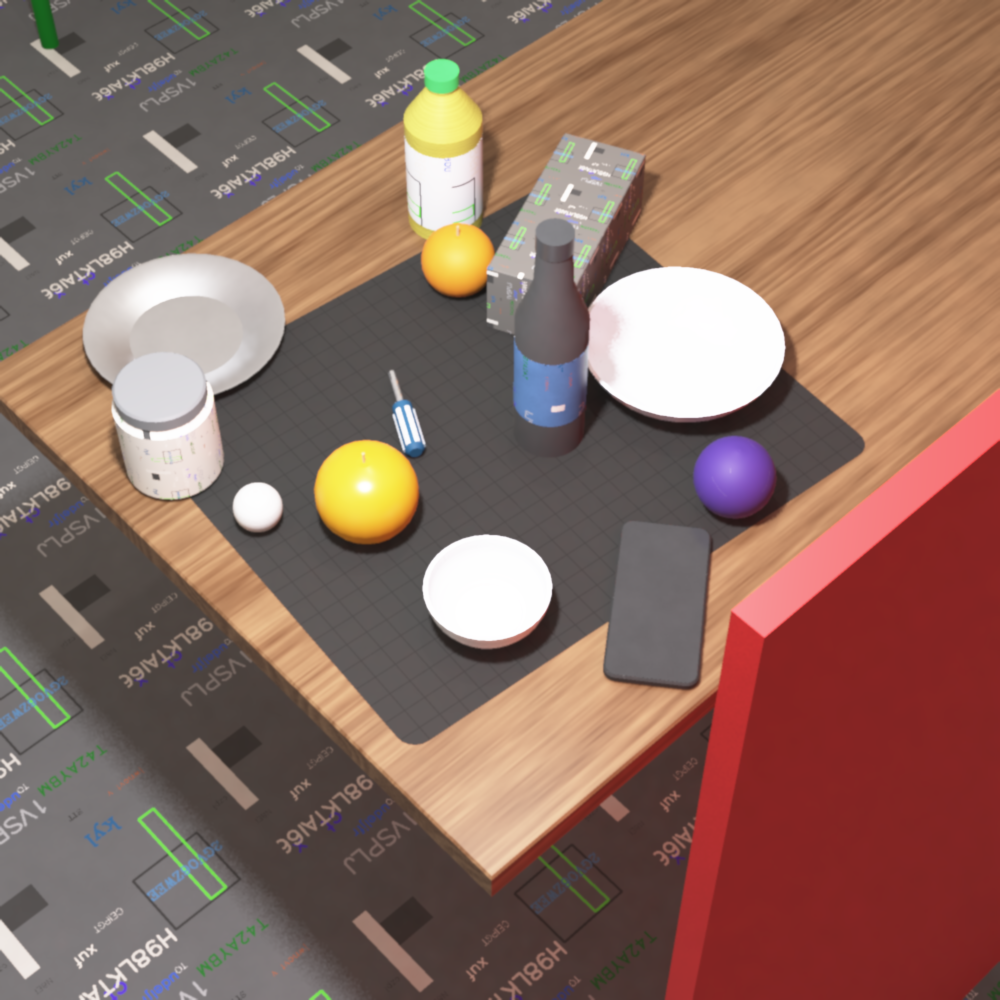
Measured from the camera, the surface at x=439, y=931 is 2.05 m away.
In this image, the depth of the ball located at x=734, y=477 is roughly 1.50 m.
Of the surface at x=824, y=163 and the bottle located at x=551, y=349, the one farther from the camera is the surface at x=824, y=163.
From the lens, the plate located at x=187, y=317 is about 1.68 m away.
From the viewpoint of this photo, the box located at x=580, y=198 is 1.67 m away.
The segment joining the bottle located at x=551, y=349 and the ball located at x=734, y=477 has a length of 0.18 m.
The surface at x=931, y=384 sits 1.64 m from the camera.
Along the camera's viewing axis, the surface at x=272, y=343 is 1.64 m out.
